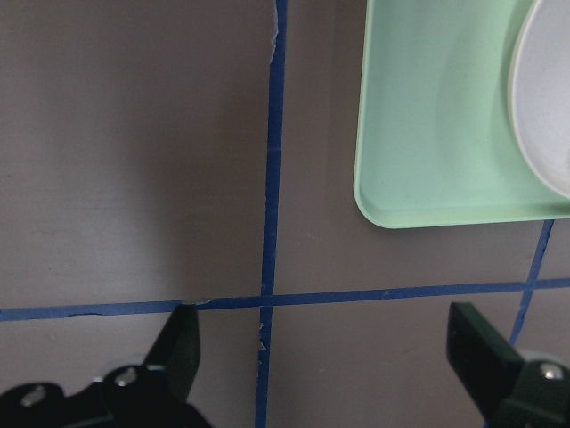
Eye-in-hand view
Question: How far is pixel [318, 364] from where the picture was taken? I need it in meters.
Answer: 0.358 m

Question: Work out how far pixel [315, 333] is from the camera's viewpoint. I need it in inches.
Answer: 13.6 in

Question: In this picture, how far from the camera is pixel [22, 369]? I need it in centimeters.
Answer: 30.4 cm

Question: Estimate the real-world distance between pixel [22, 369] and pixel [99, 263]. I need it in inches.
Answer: 4.1 in

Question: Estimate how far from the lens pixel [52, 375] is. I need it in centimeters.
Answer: 31.1 cm

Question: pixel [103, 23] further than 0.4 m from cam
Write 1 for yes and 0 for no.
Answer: 0

